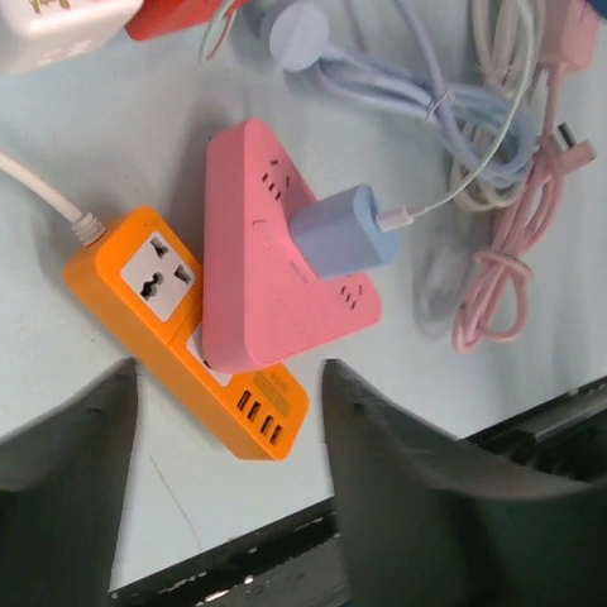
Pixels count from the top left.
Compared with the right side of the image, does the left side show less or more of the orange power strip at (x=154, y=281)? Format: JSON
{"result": "more"}
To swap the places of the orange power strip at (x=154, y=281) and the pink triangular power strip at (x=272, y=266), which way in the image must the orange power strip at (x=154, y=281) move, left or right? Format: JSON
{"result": "right"}
